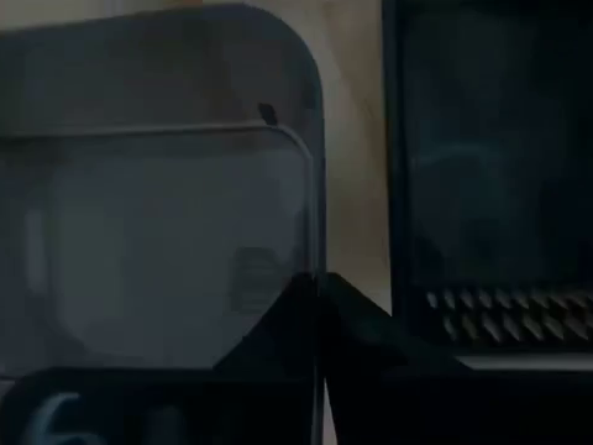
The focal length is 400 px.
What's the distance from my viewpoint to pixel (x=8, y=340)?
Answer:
It's about 20.5 centimetres away.
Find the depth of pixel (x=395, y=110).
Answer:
Pixel (x=395, y=110) sits about 17.9 centimetres away.
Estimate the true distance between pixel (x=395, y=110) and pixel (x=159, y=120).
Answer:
My estimate is 11.1 centimetres.
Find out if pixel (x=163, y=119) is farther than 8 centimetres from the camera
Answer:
Yes.
